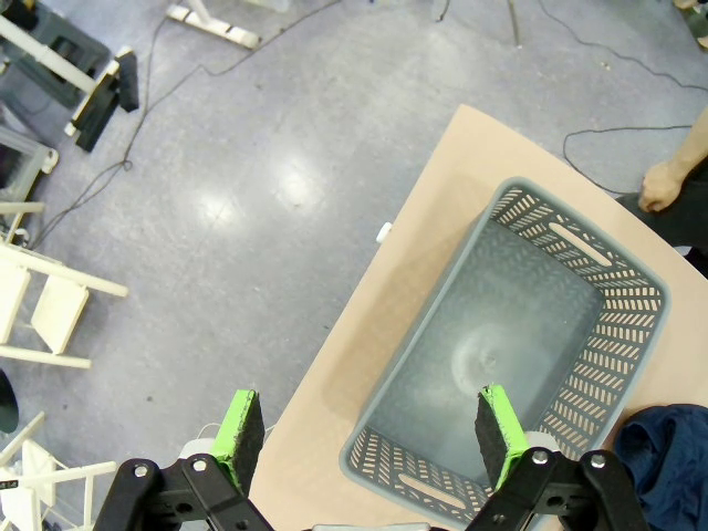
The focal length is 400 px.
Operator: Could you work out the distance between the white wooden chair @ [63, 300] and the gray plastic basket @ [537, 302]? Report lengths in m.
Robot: approx. 1.43m
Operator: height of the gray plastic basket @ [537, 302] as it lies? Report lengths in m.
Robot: approx. 0.12m
